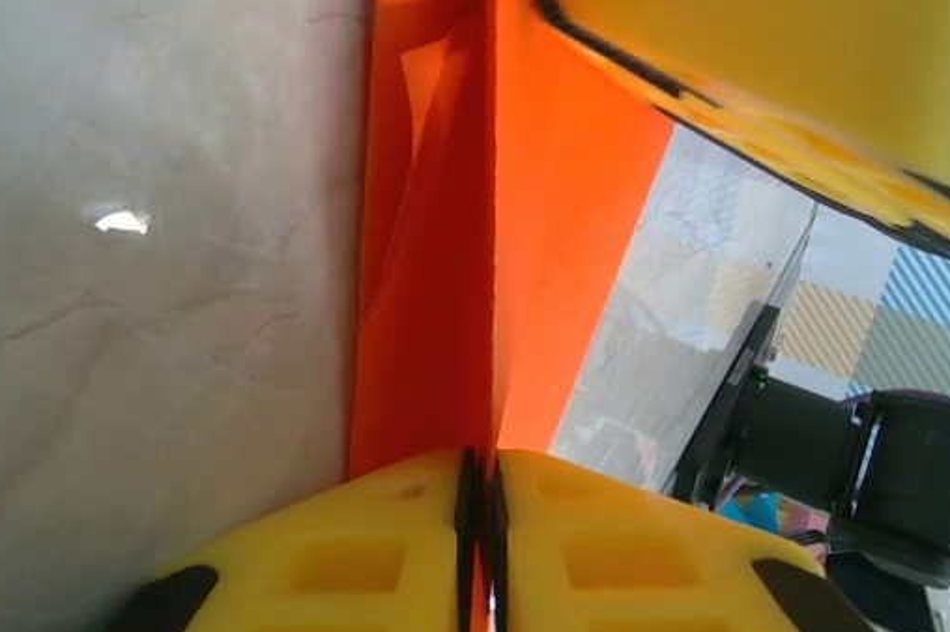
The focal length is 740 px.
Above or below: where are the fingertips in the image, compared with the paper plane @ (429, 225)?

Below

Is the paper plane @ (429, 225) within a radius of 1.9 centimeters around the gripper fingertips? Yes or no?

No

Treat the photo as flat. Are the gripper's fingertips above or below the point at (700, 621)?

Above

